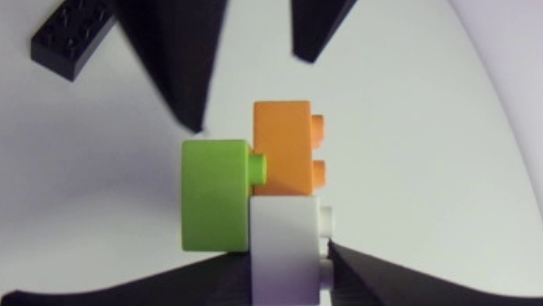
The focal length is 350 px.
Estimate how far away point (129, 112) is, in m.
0.180
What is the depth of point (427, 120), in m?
0.378
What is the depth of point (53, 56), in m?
0.147
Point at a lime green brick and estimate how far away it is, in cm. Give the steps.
Location: (224, 170)
Opposite edges: (182, 195), (249, 195)
Span in pixels = 249 − 182 = 67 px
Physical span ≈ 2.2 cm
Depth = focal length × physical span ÷ span in pixels = 350 × 2.2 ÷ 67 = 11.5 cm
